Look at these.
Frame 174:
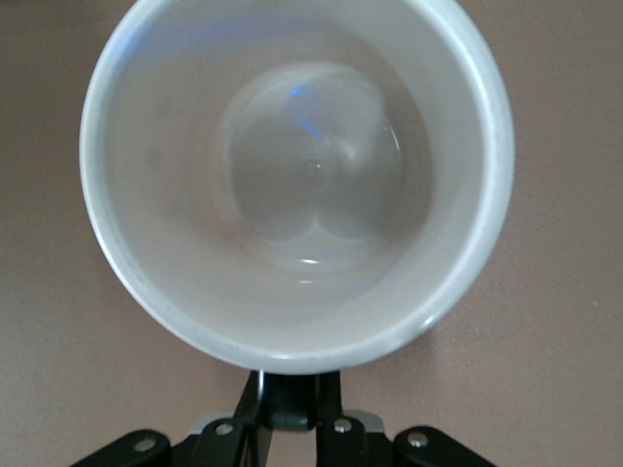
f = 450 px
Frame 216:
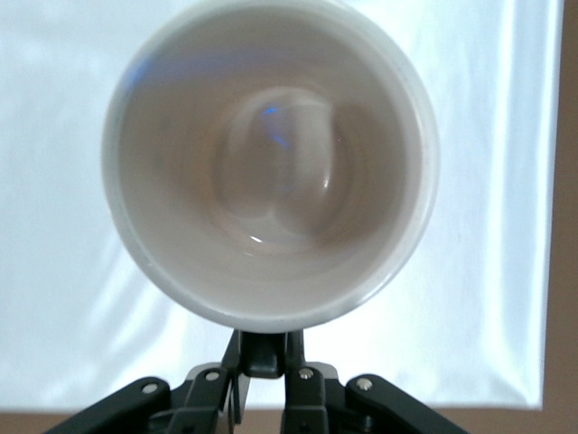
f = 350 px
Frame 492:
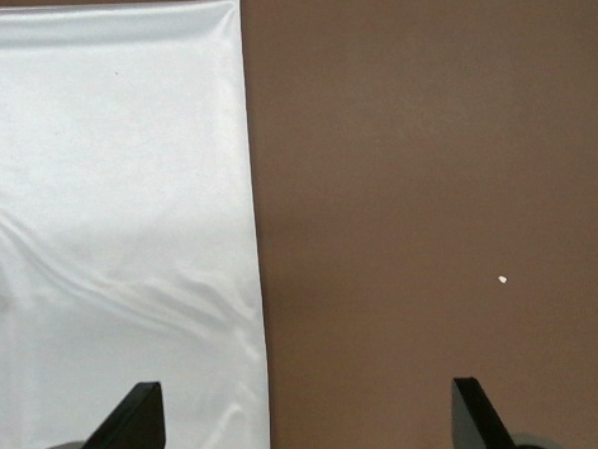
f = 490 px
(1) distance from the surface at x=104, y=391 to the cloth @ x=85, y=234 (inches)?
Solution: 7.8 in
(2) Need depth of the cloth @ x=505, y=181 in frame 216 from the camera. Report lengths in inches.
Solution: 11.8 in
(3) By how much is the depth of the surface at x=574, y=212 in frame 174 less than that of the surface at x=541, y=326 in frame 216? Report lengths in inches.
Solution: 5.2 in
